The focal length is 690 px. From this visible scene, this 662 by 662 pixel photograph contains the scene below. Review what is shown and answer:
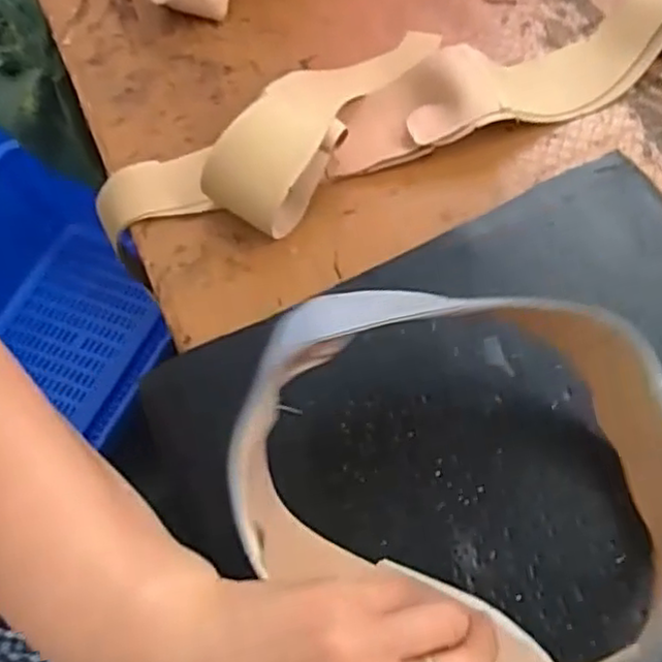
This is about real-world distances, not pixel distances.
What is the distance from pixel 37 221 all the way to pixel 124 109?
35.49 inches

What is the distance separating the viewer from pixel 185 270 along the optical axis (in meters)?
0.448

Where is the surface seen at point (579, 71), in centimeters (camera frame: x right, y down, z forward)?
(17.2, -17.5, 45.5)

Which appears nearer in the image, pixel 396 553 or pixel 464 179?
pixel 396 553

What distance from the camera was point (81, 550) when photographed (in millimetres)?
278

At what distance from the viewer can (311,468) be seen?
1.165 ft

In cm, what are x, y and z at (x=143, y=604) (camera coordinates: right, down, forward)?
(-6.3, 9.8, 26.0)

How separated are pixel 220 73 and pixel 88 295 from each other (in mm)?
851

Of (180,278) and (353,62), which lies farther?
(353,62)

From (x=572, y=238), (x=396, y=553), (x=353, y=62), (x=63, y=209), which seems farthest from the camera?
(x=63, y=209)

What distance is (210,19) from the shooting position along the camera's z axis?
53.4cm

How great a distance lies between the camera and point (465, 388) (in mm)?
355

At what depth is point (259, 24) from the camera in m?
0.539

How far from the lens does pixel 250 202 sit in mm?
438

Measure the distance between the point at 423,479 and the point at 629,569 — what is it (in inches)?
4.27

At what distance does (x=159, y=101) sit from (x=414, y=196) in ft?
0.633

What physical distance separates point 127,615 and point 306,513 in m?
0.103

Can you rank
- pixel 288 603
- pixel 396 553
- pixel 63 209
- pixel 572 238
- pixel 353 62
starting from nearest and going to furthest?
pixel 288 603 → pixel 396 553 → pixel 572 238 → pixel 353 62 → pixel 63 209

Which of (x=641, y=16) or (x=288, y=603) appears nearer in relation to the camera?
(x=288, y=603)

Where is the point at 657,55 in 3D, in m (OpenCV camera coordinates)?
(0.219, -0.183, 0.436)

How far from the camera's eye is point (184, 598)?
261mm

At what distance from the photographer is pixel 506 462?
0.335 meters

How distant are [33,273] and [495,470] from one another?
116.7 centimetres
